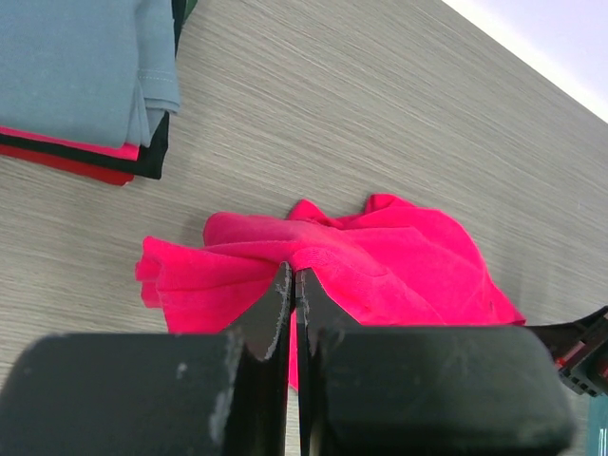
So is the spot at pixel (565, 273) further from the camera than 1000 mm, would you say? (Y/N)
N.
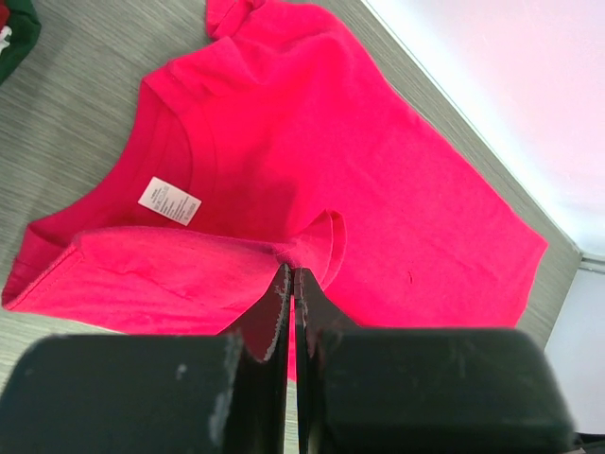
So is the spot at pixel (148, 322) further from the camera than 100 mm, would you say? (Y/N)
Y.
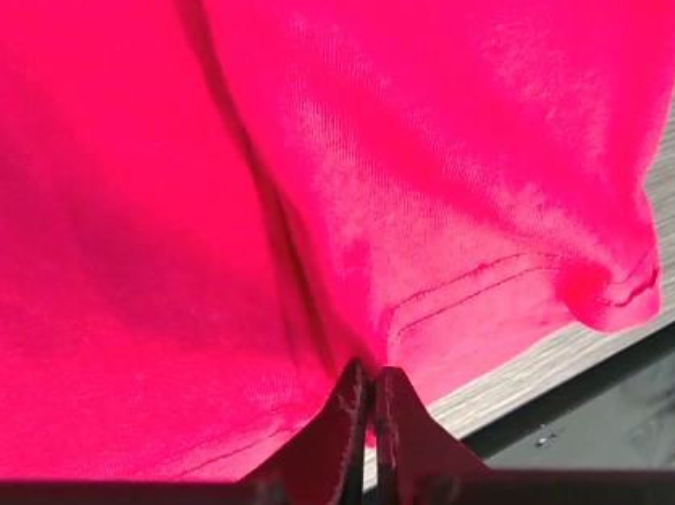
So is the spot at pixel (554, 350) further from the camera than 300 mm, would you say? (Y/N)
N.
